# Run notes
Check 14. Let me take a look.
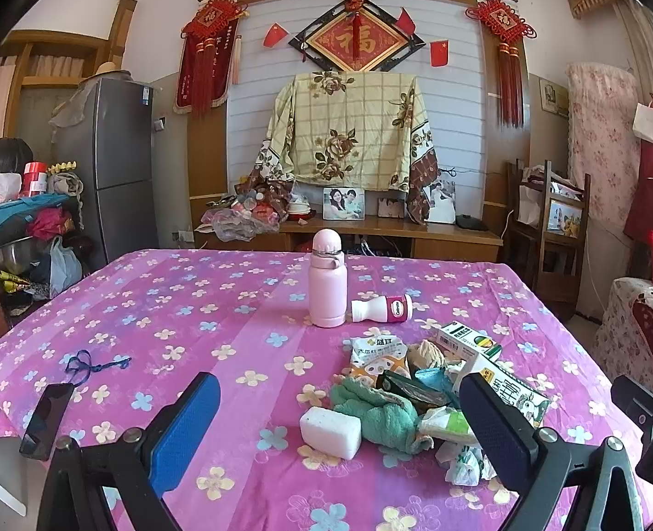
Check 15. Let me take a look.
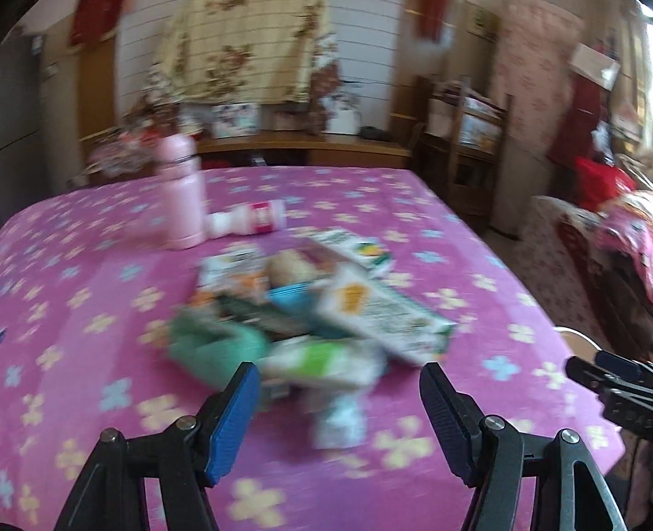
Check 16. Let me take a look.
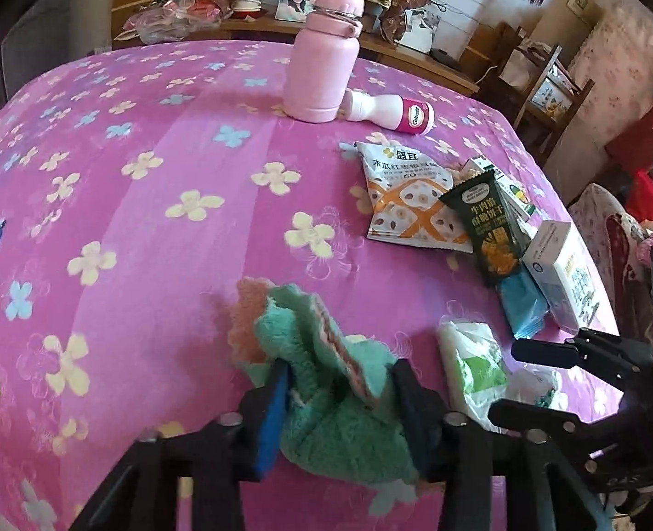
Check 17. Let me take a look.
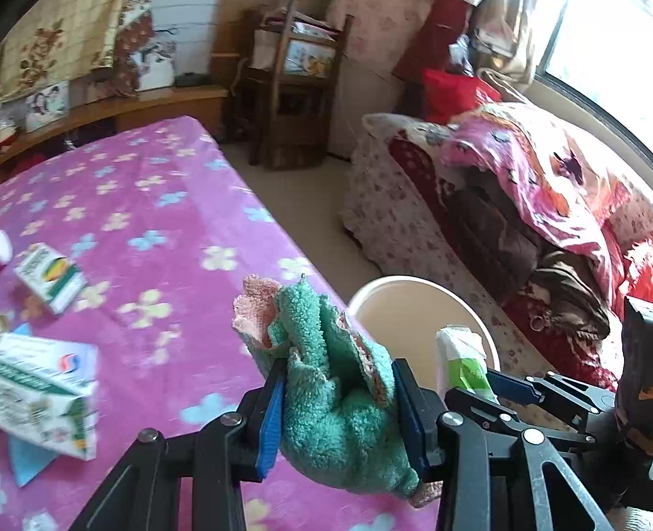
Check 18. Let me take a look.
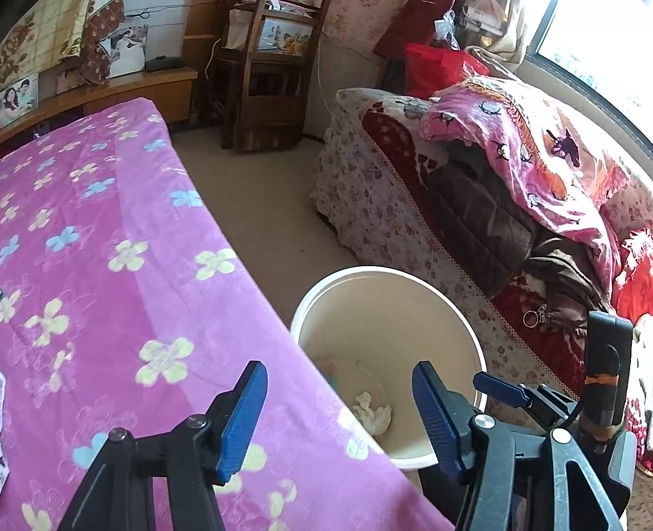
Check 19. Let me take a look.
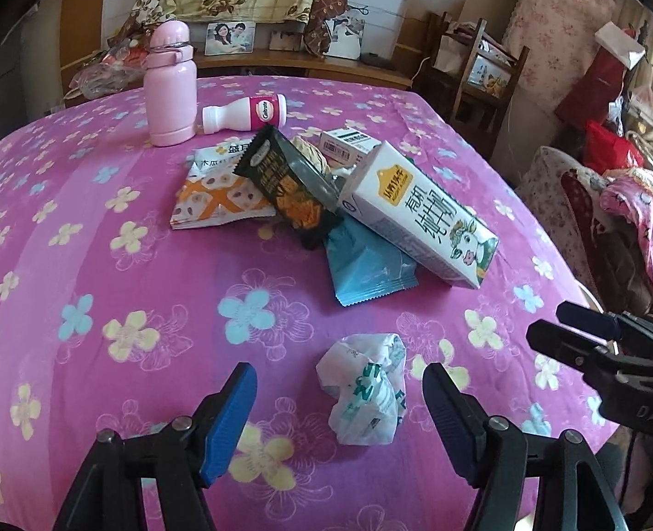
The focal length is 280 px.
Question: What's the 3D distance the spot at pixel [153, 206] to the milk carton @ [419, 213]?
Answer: 0.23 m

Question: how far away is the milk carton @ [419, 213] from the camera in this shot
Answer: 0.17 m

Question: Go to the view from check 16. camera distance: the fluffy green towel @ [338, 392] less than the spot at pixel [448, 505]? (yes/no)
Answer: No

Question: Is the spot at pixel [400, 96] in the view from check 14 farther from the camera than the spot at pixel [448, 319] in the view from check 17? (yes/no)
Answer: Yes

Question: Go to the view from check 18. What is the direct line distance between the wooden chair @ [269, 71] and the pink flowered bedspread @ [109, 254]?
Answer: 1.31 m

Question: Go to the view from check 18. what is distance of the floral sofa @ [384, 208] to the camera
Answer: 0.73 m

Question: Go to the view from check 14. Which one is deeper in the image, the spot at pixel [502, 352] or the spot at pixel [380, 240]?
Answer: The spot at pixel [380, 240]

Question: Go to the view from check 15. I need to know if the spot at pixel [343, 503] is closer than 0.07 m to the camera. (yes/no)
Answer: No

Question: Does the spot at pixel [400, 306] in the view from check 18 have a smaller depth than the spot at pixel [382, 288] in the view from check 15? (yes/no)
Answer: No

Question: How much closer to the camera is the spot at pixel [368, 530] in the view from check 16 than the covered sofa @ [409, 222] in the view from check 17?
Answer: 0.70 m

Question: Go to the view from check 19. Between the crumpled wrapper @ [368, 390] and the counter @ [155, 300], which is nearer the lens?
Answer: The crumpled wrapper

